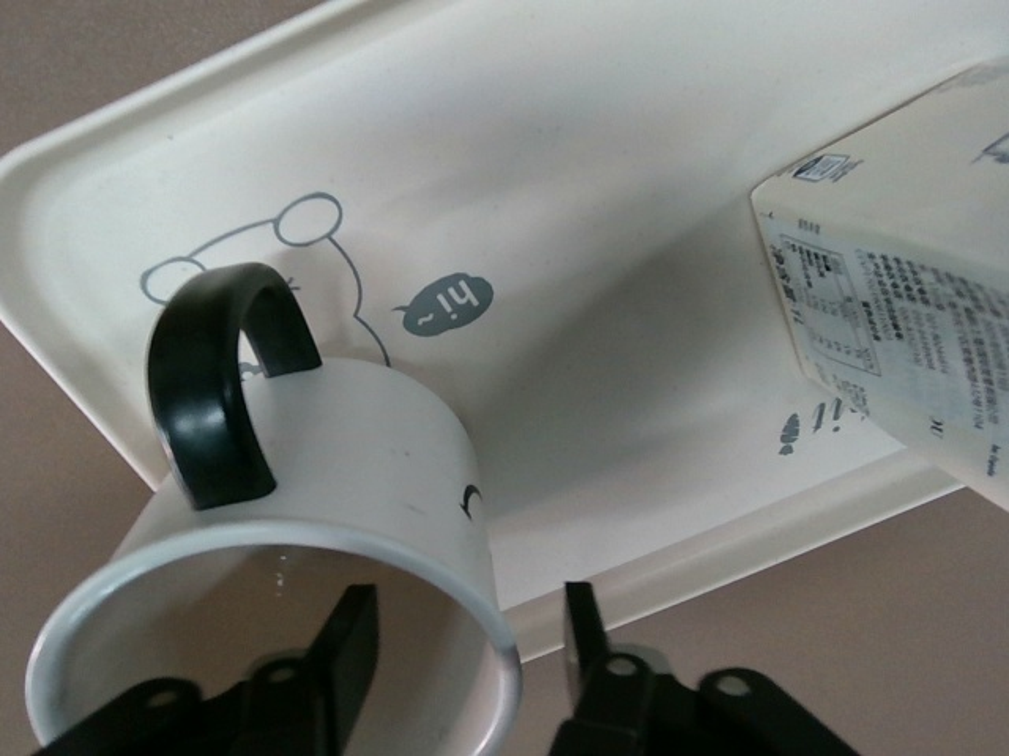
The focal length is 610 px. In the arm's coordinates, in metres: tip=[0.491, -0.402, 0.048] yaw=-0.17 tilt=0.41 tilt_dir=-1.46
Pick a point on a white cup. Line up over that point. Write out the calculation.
White cup: at (341, 522)
Going straight down, the gripper lands at: (471, 615)
Offset right in the picture ≈ -0.023 m
Offset up in the picture ≈ 0.059 m
Picture right, in the arm's axes = (cos(yaw), sin(yaw)) = (cos(-0.17), sin(-0.17)) = (0.986, -0.169)
Picture up, in the arm's axes = (-sin(yaw), cos(yaw)) = (0.169, 0.986)
Move = offset right × picture right + offset up × picture up = -0.023 × (0.986, -0.169) + 0.059 × (0.169, 0.986) = (-0.013, 0.062) m
Target = tip + move = (0.491, -0.402) + (-0.013, 0.062) = (0.478, -0.340) m
Distance to move = √((-0.013)² + 0.062²) = 0.063 m
Lined up before the move (within 0.02 m)? 0.063 ≥ 0.02, so no
